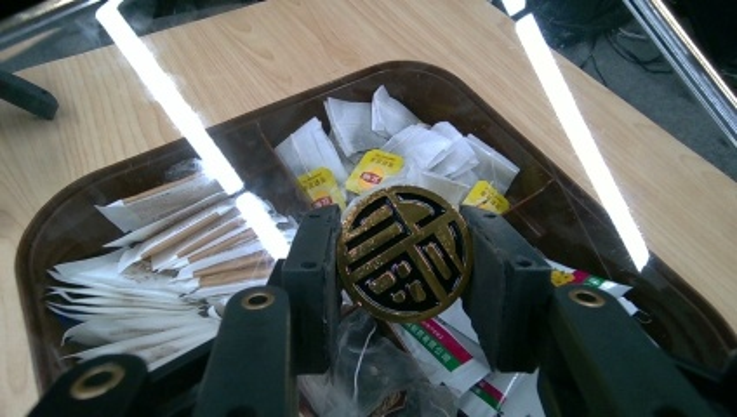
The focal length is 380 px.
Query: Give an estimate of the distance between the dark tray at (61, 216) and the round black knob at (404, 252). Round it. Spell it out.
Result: Eighteen centimetres.
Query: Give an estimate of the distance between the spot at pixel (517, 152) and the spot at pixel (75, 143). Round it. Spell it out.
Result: Thirty-one centimetres.
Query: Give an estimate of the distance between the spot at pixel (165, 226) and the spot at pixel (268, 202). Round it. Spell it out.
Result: Six centimetres.
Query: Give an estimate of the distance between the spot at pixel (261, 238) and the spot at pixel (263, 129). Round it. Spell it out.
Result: Seven centimetres.
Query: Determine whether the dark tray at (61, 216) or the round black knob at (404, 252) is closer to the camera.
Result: The round black knob.
